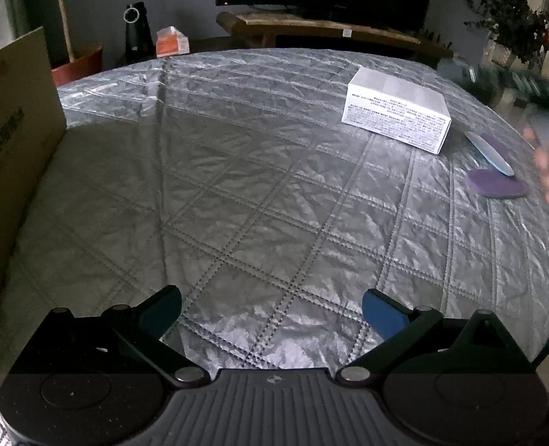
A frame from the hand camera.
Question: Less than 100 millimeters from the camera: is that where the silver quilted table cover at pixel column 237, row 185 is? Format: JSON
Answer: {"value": false}

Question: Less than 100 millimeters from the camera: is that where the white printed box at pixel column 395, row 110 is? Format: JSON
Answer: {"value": false}

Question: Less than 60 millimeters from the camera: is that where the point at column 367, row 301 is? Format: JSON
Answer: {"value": false}

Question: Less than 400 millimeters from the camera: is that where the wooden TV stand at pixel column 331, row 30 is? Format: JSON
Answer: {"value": false}

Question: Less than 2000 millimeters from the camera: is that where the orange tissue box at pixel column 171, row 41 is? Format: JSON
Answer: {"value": true}

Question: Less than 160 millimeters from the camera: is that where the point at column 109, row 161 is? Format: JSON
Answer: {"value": false}

